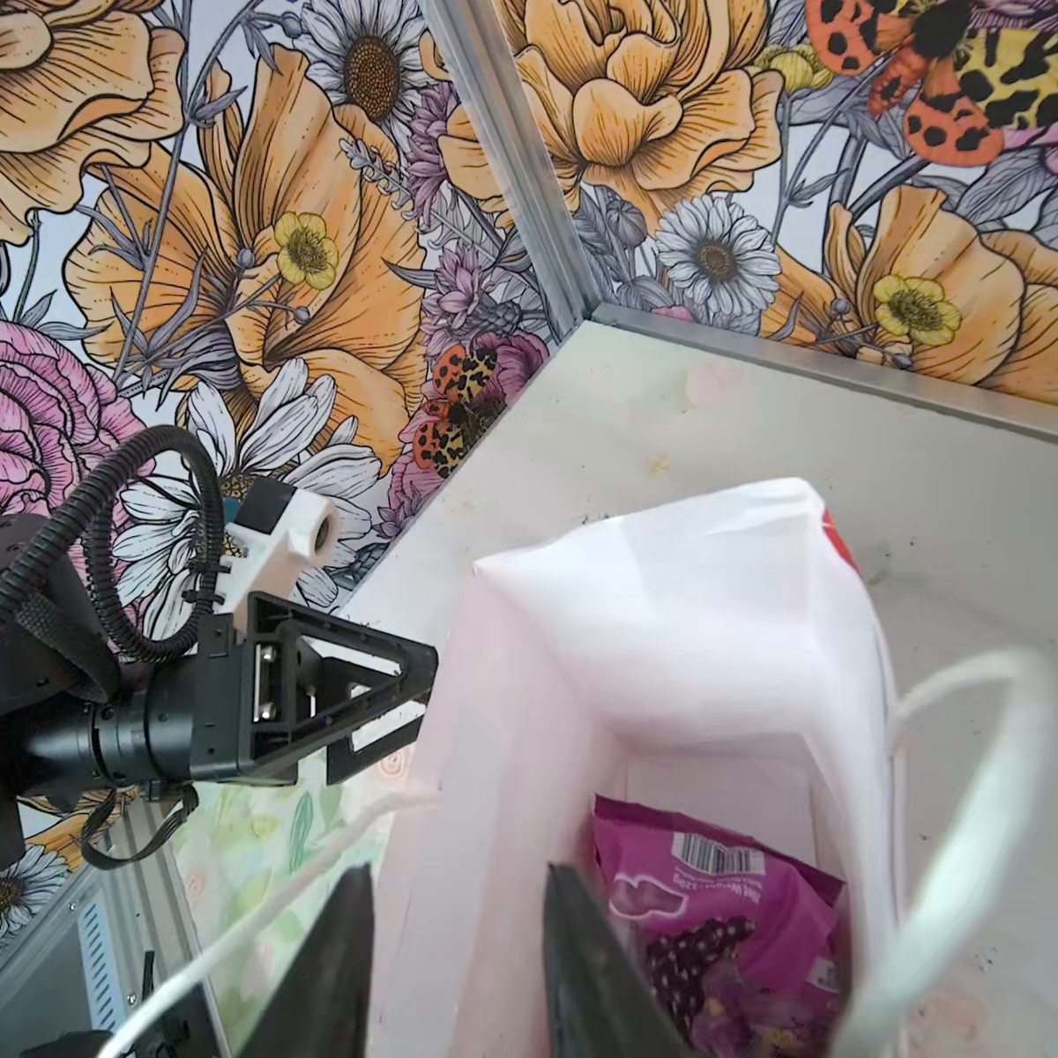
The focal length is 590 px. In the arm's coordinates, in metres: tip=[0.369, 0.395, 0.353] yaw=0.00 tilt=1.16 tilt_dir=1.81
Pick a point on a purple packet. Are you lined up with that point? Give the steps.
Purple packet: at (728, 912)
Going straight down, the gripper lands at: (722, 979)
Gap right in the picture ~ 0.011 m
Gap up in the picture ~ 0.025 m
Picture right, in the arm's axes = (cos(yaw), sin(yaw)) = (cos(0.00), sin(0.00)) = (1.000, 0.000)
Picture up, in the arm's axes = (-sin(yaw), cos(yaw)) = (0.000, 1.000)
Move = gap right * picture right + gap up * picture up = 0.011 * (1.000, 0.000) + 0.025 * (0.000, 1.000) = (0.011, 0.025) m
New position = tip + move = (0.369, 0.395) + (0.011, 0.025) = (0.380, 0.420) m
Length of the move = sqrt(0.011**2 + 0.025**2) = 0.027 m
Lined up (within 0.02 m)? 0.027 >= 0.02, so no
